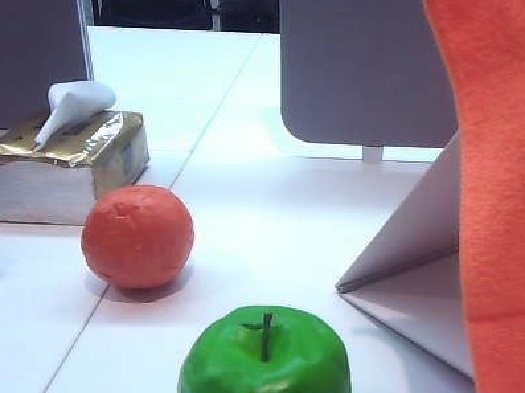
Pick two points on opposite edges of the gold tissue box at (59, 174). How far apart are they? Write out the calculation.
Actual size ≈ 7.9 cm
Edges: (58, 132), (62, 224)
Size in pixels = √((62 - 58)² + (224 - 132)²) = 92 px
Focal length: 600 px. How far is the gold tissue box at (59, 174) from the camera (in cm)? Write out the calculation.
Depth = focal length · actual size / size in pixels = 600 · 7.9 / 92 = 51.5 cm
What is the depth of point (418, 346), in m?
0.381
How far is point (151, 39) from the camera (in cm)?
120.3
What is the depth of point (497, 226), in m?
0.250
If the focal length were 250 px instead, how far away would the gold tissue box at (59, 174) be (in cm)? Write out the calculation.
Depth = focal length · actual size / size in pixels = 250 · 7.9 / 92 = 21.5 cm
